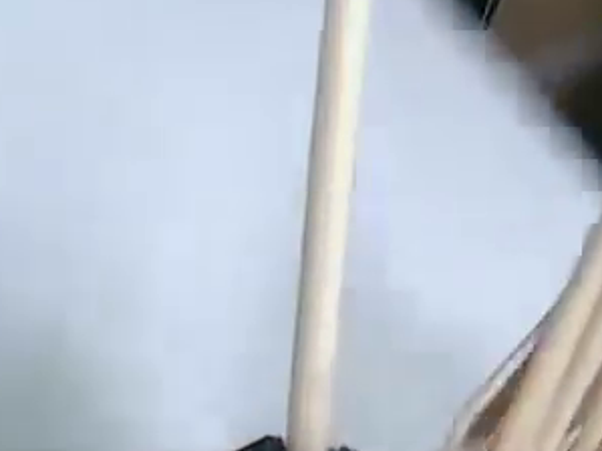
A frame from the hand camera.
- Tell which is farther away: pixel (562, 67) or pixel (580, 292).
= pixel (562, 67)
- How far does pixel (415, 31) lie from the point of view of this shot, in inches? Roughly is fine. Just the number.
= 20
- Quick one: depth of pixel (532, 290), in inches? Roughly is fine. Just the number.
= 17
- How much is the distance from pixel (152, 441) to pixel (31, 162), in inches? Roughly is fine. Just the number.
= 5
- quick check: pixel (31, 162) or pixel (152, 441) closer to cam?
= pixel (152, 441)
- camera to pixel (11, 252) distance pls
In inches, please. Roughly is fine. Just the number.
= 14
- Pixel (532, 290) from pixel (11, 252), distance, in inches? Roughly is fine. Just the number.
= 9
